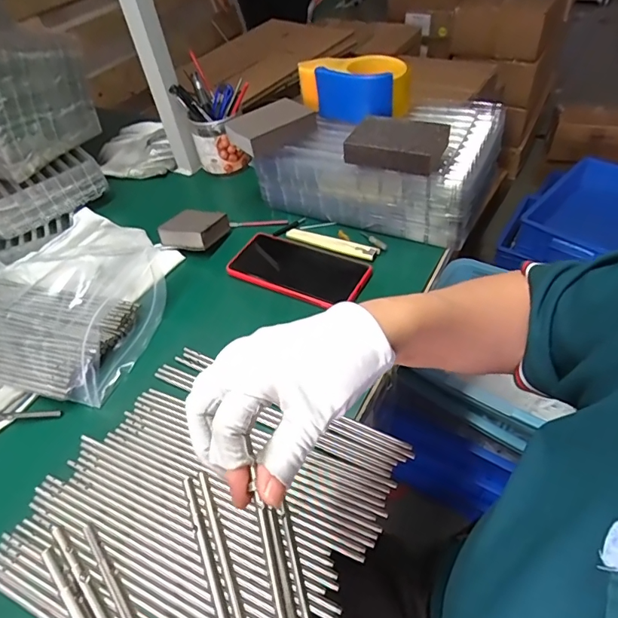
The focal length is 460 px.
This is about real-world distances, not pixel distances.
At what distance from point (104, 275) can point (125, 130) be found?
39.4 cm

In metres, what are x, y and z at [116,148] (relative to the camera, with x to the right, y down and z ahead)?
(-0.329, -0.275, 0.783)

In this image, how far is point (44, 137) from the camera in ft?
2.117

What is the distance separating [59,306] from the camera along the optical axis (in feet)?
1.738

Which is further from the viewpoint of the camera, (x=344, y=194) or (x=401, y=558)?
(x=344, y=194)

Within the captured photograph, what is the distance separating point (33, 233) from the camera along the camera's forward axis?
2.091ft

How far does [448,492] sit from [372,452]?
0.714 m

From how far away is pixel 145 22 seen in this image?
579mm

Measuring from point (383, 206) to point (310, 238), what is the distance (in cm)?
10.2

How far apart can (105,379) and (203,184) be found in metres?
0.374

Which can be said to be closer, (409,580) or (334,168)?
(409,580)

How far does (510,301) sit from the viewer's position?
1.128 ft

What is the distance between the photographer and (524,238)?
1.266 meters

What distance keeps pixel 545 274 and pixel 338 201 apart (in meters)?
0.295

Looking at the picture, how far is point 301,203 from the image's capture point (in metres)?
0.608

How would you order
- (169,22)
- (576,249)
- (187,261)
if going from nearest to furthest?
1. (187,261)
2. (576,249)
3. (169,22)

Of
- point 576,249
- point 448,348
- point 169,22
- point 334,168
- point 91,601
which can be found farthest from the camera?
point 169,22

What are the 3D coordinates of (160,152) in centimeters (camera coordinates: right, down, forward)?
(-25.0, -26.3, 77.1)

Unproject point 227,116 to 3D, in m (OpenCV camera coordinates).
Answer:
(-0.120, -0.286, 0.681)

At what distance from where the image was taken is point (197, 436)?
250 mm

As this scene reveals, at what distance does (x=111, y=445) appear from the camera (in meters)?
0.424

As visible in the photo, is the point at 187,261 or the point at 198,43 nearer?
the point at 187,261

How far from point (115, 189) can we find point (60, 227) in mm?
118
